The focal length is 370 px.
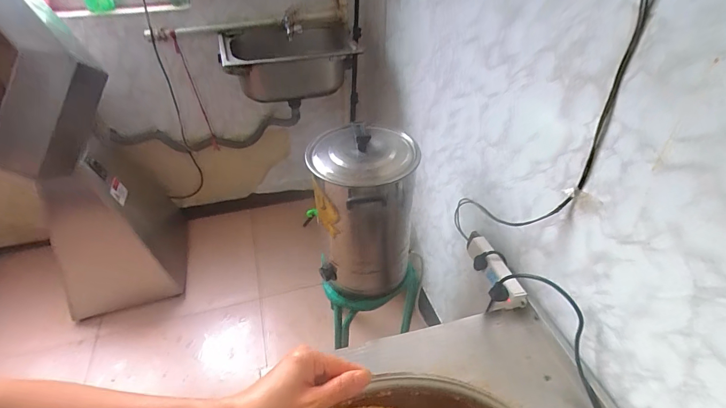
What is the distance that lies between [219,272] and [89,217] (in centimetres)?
56.2

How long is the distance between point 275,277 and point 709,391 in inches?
57.20

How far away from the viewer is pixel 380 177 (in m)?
0.763

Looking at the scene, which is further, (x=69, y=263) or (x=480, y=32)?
(x=69, y=263)

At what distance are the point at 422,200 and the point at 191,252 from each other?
3.775 ft

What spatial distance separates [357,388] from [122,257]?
156.8cm

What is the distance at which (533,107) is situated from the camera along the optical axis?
26.48 inches

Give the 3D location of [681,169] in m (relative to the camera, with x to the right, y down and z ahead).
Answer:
(0.389, -0.043, 0.450)

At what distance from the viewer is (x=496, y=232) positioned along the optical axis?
90.5 cm

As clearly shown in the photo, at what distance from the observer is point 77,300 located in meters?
1.508

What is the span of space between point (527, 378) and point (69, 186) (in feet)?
5.510

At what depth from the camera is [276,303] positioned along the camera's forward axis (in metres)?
1.560

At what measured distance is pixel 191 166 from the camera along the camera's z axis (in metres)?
1.983

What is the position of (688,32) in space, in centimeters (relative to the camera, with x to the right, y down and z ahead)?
(36.6, -19.2, 41.4)

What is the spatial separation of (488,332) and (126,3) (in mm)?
2202

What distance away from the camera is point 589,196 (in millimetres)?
585

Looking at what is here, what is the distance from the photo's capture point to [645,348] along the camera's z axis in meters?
0.557

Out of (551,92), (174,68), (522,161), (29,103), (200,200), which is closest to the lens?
(551,92)

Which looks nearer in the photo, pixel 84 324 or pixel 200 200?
pixel 84 324

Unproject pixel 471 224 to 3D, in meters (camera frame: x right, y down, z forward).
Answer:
(0.276, 0.052, 0.940)

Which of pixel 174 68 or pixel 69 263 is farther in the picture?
pixel 174 68

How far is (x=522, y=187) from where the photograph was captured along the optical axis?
743mm

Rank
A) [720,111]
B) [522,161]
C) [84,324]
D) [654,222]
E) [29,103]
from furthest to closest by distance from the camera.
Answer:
[84,324] → [29,103] → [522,161] → [654,222] → [720,111]
